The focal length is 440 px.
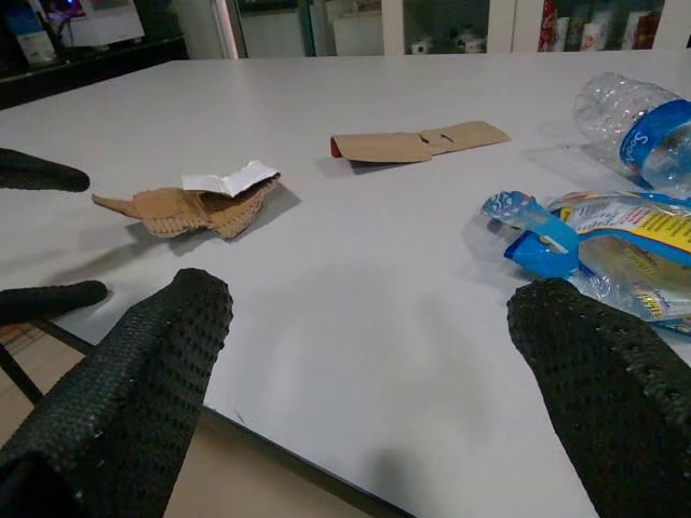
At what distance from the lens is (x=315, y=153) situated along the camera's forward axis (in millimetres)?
406

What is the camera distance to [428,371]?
0.184 m

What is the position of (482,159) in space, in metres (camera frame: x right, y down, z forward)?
(0.113, -0.078, 0.354)

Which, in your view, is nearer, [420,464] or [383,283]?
[420,464]

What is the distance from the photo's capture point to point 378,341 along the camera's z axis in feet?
0.662

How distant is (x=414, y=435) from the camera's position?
161 mm

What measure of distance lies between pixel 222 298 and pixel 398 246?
0.589 ft

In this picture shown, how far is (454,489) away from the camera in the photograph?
0.143 meters

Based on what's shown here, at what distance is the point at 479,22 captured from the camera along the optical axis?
106.8 cm

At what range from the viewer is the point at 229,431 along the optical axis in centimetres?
18.1

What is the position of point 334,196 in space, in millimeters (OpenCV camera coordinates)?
(-7, -43, 329)

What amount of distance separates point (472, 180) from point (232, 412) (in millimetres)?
235

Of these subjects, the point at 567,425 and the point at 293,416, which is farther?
the point at 293,416

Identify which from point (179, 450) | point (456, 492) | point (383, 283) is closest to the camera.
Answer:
point (179, 450)

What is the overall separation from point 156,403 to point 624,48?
1.209 m

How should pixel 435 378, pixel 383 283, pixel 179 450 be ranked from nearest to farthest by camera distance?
pixel 179 450
pixel 435 378
pixel 383 283

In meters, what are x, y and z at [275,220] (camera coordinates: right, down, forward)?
(-0.048, -0.024, 0.309)

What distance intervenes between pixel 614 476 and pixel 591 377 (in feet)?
0.049

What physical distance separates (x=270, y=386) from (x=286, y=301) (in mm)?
55

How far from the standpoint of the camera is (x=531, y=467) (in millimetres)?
145

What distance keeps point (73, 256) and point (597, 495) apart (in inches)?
12.87

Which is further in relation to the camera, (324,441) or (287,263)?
(287,263)

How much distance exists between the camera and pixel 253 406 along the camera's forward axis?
18.0cm
